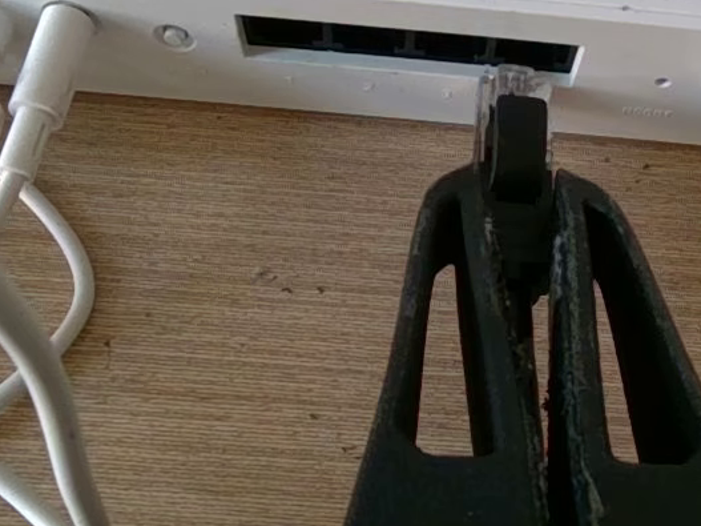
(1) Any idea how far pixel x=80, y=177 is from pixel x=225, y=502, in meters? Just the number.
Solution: 0.074
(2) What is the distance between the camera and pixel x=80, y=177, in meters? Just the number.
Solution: 0.185
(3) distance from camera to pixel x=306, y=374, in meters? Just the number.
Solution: 0.164
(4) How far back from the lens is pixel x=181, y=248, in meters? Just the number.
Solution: 0.177
